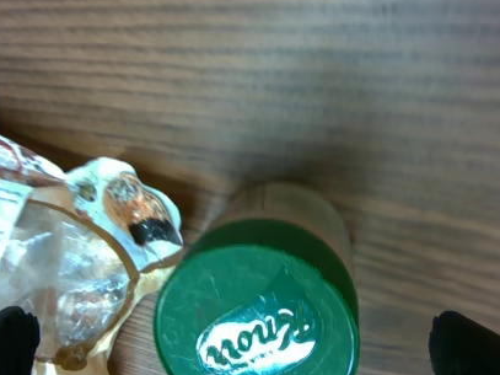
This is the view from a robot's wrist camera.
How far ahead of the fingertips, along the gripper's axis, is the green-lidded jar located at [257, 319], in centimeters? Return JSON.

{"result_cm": 1.9}

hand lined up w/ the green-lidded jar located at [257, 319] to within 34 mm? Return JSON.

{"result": true}

